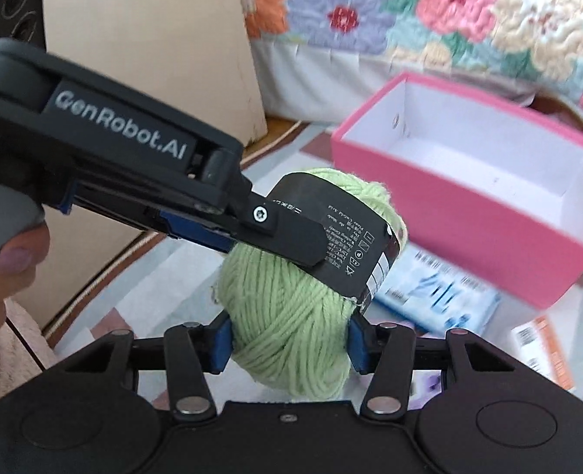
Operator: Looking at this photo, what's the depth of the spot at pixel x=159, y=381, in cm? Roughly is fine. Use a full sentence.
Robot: The distance from the camera to the spot at pixel x=159, y=381 is 27 cm.
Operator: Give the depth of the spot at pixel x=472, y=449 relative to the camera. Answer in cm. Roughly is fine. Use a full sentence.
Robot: From the viewpoint of this photo, the spot at pixel x=472, y=449 is 4 cm away.
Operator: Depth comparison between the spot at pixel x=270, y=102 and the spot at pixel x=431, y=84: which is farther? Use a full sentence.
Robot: Of the two, the spot at pixel x=270, y=102 and the spot at pixel x=431, y=84, the farther is the spot at pixel x=270, y=102.
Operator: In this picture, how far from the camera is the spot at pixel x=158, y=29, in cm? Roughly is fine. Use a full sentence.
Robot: The spot at pixel x=158, y=29 lies at roughly 29 cm from the camera.
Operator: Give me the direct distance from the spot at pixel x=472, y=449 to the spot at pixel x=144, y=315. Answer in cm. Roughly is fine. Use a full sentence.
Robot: The 3D distance between the spot at pixel x=472, y=449 and the spot at pixel x=144, y=315 comes to 35 cm.
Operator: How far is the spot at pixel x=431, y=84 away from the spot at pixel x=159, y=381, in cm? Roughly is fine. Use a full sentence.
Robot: The straight-line distance between the spot at pixel x=431, y=84 and the spot at pixel x=159, y=381 is 49 cm.
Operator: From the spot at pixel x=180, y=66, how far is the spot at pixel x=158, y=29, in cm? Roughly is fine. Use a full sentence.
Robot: A string stretched from the spot at pixel x=180, y=66 to the spot at pixel x=158, y=29 would measure 6 cm.
